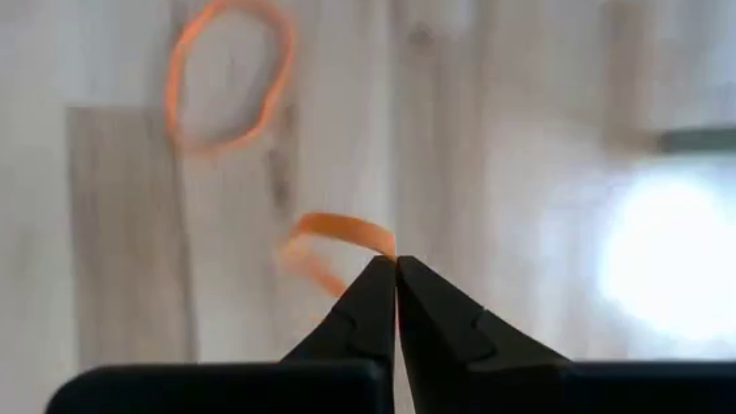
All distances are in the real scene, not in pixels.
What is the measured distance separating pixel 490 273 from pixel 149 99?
0.19 metres

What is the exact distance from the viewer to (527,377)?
4.2cm

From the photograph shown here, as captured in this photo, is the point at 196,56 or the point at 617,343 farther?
the point at 617,343

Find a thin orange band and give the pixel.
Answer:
(328,240)

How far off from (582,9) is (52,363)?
0.32 m

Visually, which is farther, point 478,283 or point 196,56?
point 478,283

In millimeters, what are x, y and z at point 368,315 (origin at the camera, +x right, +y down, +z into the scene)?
(0, 18, 72)

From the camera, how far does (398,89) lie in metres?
0.21

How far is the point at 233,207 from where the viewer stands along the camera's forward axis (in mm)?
187

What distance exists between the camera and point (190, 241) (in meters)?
0.18

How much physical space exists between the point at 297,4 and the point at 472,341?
0.578 ft

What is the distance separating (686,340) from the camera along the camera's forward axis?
30.2cm

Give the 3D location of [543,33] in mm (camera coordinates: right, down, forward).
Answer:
(100, -99, 241)

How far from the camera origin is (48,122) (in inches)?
6.30

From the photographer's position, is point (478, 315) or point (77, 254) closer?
point (478, 315)

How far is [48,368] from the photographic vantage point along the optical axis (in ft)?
0.54

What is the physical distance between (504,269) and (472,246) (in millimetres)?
25

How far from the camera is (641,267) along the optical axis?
281mm
